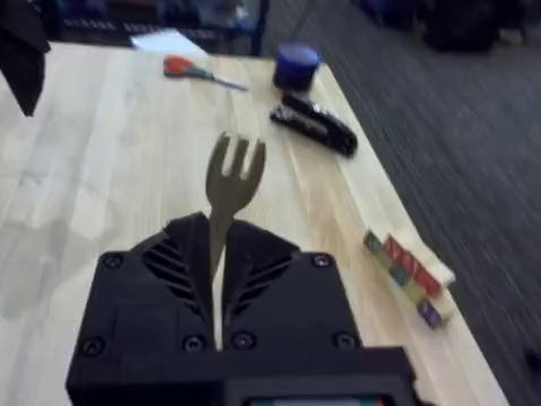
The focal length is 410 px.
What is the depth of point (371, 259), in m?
0.62
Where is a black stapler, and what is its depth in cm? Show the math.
Location: (304, 117)
Endpoints: (282, 106), (357, 142)
Size in pixels = √((357 − 282)² + (142 − 106)²) = 83 px
Physical size ≈ 17.4 cm
Depth = focal length × physical size ÷ size in pixels = 410 × 17.4 ÷ 83 = 86.0 cm
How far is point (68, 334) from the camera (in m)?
0.48
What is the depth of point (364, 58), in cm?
321.7
